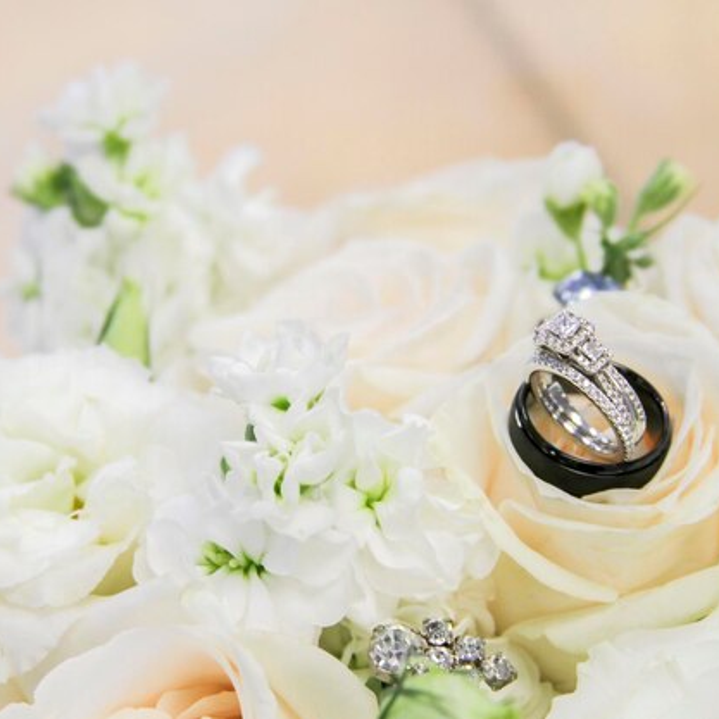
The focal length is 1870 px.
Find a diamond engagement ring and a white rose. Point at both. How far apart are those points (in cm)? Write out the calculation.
Diamond engagement ring: pixel (590, 381), depth: about 25.6 cm
White rose: pixel (619, 525), depth: about 25.6 cm
Gap in the image plane: about 2.0 cm
Depth gap = 25.6 - 25.6 = 0.0 cm
Total distance = sqrt(gap in the image plane^2 + depth gap^2) = sqrt(2.0^2 + 0.0^2) = 2.0 cm
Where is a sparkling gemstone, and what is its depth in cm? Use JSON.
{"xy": [581, 287], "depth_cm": 30.3}
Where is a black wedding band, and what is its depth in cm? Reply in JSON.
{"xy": [583, 468], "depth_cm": 25.5}
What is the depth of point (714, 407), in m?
0.260
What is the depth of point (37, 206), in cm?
36.2
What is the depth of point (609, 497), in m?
0.256
